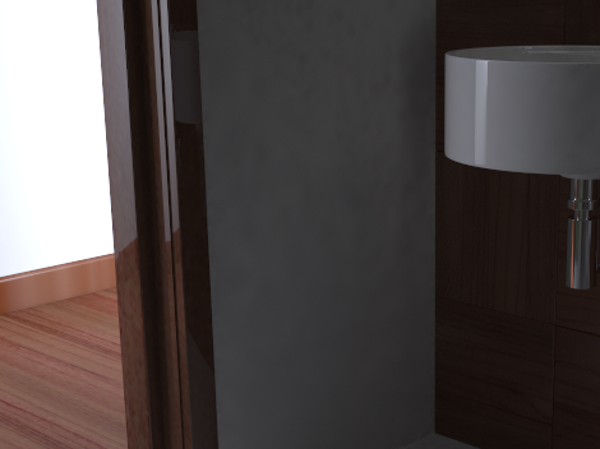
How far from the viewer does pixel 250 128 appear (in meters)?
2.01

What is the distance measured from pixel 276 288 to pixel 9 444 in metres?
0.81

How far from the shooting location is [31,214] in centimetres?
355

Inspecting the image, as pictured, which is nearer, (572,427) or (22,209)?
(572,427)

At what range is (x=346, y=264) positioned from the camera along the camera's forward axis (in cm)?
222

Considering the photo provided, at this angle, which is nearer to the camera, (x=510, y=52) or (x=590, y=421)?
(x=510, y=52)

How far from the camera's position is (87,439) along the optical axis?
2.53 meters

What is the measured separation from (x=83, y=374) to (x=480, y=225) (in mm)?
1188

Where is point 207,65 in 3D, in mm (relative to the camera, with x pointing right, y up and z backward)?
(-153, 265, -1923)

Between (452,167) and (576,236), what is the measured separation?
1.53 feet

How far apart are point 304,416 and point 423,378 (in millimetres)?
355

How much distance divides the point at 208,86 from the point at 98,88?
1794 mm

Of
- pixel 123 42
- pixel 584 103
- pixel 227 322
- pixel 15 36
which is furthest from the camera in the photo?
pixel 15 36

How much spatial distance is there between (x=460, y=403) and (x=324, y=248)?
518 millimetres

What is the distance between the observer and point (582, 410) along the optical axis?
219 cm

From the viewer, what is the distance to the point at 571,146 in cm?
166

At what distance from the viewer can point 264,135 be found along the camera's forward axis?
2.03 meters

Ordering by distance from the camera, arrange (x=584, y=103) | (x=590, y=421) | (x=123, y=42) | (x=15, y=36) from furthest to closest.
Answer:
1. (x=15, y=36)
2. (x=590, y=421)
3. (x=123, y=42)
4. (x=584, y=103)

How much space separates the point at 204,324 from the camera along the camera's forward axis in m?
1.99

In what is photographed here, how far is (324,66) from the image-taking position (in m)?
2.11

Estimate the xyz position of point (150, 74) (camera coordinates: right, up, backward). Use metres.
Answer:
(-0.25, 0.25, -1.91)

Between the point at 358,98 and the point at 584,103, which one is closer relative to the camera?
the point at 584,103

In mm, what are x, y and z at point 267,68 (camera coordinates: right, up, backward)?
(-56, 274, -2014)
